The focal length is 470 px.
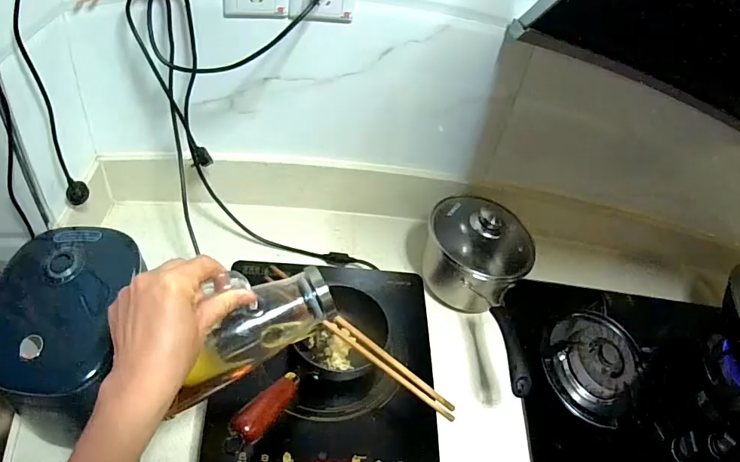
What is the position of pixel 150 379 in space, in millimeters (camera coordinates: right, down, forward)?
(-155, 100, 288)

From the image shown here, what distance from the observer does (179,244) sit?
2.285 feet

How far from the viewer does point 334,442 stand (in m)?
0.483

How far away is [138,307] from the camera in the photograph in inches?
12.00

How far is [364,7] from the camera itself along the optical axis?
58.5cm

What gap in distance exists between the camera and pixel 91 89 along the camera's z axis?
24.02 inches

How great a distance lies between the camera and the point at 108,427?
0.268m

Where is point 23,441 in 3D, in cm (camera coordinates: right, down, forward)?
(-45.6, 25.4, 43.5)

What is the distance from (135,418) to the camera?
274 mm

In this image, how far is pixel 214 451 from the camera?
451 millimetres

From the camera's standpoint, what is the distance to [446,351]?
642 millimetres
